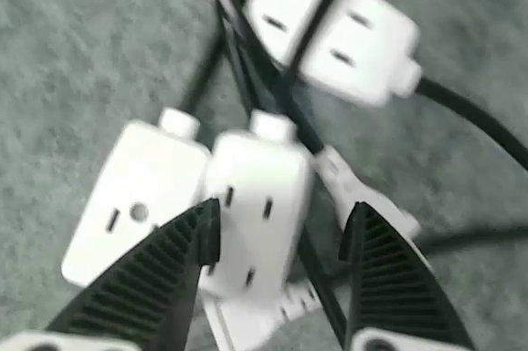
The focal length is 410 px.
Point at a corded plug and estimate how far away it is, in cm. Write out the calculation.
Location: (258, 178)
Edge pixels: (233, 295), (273, 114)
Size in pixels = √((273 − 233)² + (295 − 114)²) = 185 px
Actual size ≈ 5.6 cm
Distance = focal length × actual size ÷ size in pixels = 410 × 5.6 ÷ 185 = 12.4 cm
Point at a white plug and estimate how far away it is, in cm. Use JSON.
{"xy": [149, 182], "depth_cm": 12.0}
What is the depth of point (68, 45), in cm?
13.2
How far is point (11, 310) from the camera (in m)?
0.139
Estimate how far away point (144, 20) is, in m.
0.134
